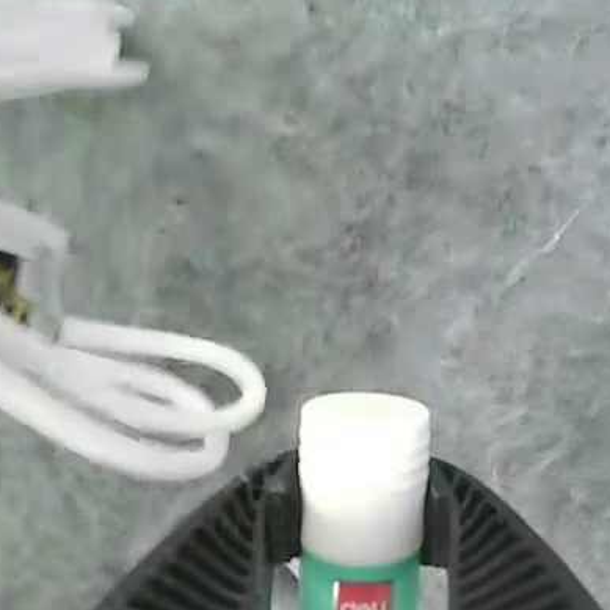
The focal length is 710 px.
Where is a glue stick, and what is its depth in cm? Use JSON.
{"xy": [363, 441], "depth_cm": 11.4}
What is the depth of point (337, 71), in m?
0.240
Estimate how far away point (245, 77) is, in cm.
24.1
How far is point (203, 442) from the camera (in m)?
0.235
